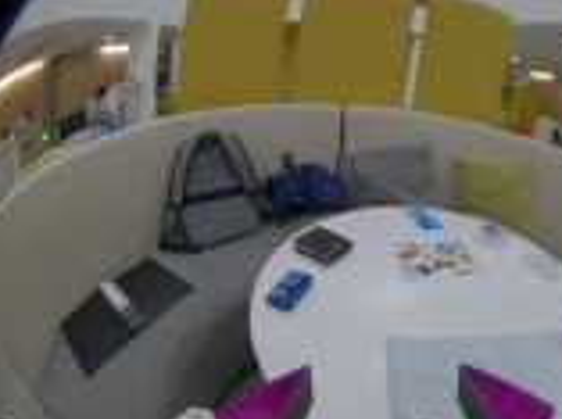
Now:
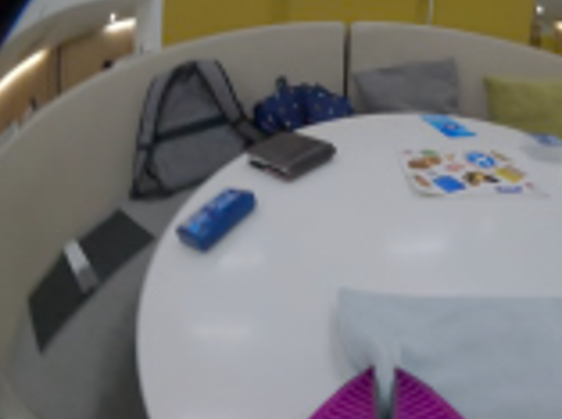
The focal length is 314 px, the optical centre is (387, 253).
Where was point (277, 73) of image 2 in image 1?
[284, 149]
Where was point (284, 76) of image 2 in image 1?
[290, 153]
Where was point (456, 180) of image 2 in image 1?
[429, 267]
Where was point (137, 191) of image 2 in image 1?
[166, 244]
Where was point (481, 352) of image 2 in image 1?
[441, 360]
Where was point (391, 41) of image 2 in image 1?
[379, 125]
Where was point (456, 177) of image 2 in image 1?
[428, 264]
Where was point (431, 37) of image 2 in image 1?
[412, 123]
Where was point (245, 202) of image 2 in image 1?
[307, 281]
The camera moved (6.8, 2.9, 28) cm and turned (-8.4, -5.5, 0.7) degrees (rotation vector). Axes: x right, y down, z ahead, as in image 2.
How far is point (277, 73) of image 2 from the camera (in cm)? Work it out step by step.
Match in image 1: (284, 149)
Lens distortion: too large to triangulate
Depth by eye ≈ 100.8 cm
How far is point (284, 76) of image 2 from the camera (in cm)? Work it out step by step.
Match in image 1: (290, 153)
Lens distortion: too large to triangulate
Depth by eye ≈ 103.0 cm
